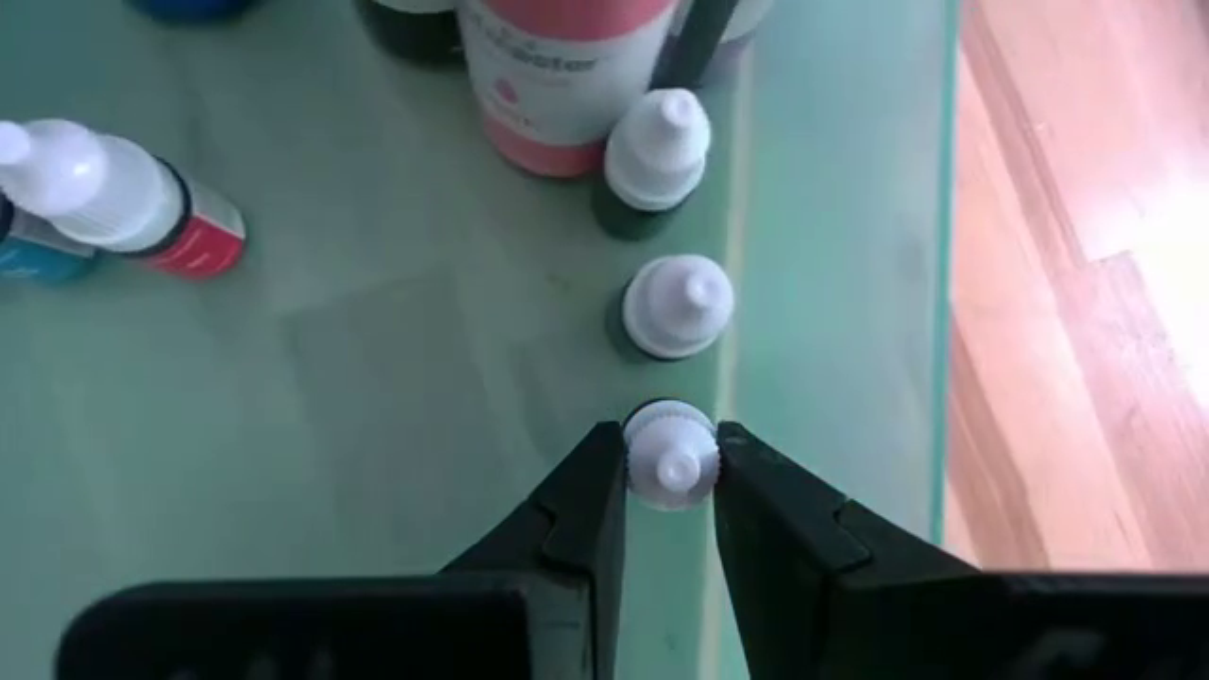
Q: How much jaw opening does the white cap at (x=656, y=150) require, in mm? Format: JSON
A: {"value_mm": 18}
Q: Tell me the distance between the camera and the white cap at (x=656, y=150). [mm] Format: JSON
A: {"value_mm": 103}
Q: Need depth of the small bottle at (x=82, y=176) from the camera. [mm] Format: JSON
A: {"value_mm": 86}
